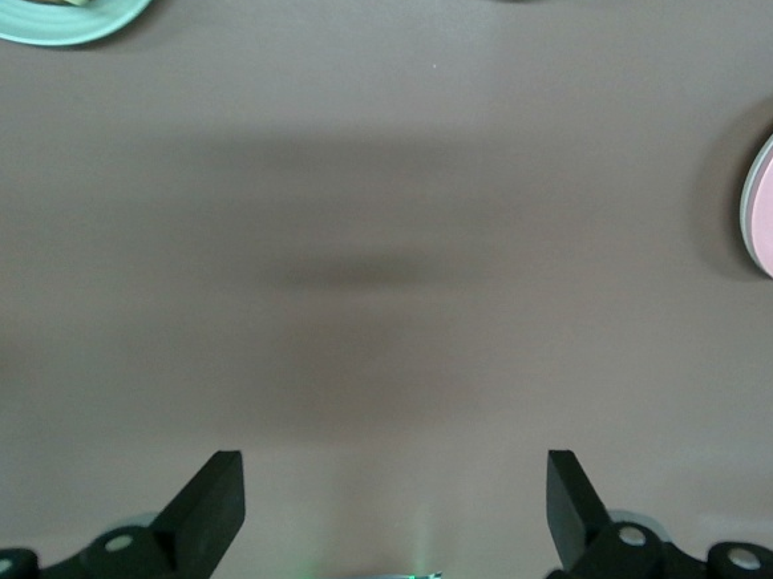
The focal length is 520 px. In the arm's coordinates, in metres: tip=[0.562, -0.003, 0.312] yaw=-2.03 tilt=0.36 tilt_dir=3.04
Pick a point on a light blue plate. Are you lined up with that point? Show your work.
Light blue plate: at (33, 23)
Going straight down, the gripper lands at: (369, 192)
Offset right in the image ≈ -0.230 m
Offset up in the image ≈ 0.137 m
Image right, in the arm's axes = (cos(yaw), sin(yaw)) = (cos(-2.03), sin(-2.03)) = (-0.443, -0.896)
Image up, in the arm's axes = (-sin(yaw), cos(yaw)) = (0.896, -0.443)
Move = offset right × image right + offset up × image up = -0.230 × (-0.443, -0.896) + 0.137 × (0.896, -0.443) = (0.225, 0.145) m
Goal = tip + move = (0.562, -0.003) + (0.225, 0.145) = (0.787, 0.142) m
Distance to move = √(0.225² + 0.145²) = 0.268 m
Lined up (within 0.02 m)? 0.268 ≥ 0.02, so no
